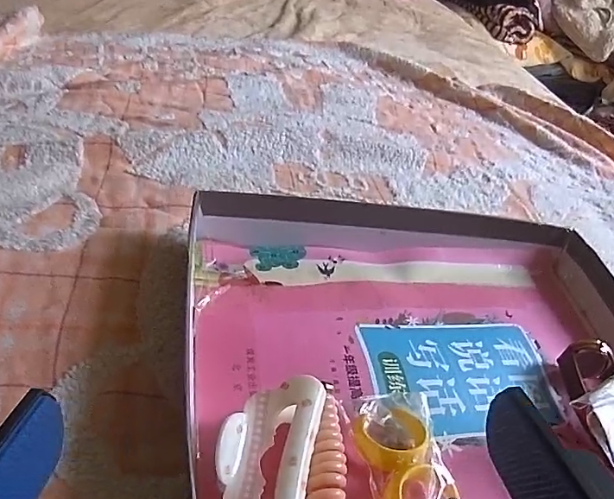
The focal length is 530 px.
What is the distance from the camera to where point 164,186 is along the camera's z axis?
392mm

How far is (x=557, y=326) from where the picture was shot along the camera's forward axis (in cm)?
35.3

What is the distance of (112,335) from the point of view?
0.269 meters

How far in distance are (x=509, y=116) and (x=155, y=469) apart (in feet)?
2.141

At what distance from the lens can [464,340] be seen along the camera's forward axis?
320mm

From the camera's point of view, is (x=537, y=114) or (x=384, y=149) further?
(x=537, y=114)

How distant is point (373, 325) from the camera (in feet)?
1.042

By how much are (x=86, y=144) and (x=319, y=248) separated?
21.8 centimetres

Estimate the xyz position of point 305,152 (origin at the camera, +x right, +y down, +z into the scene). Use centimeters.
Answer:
(-0.1, -8.9, 48.2)

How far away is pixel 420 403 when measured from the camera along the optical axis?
265 millimetres

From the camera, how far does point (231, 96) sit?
0.556 metres

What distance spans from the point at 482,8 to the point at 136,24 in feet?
3.897

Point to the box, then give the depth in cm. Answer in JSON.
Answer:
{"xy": [358, 211], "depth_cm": 36.0}

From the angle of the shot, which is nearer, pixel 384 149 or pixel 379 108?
pixel 384 149

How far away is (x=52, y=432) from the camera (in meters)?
0.097

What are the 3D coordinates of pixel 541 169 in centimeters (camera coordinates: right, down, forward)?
(28.5, -9.6, 59.8)

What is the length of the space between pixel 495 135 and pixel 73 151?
19.79 inches

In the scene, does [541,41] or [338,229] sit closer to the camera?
[338,229]
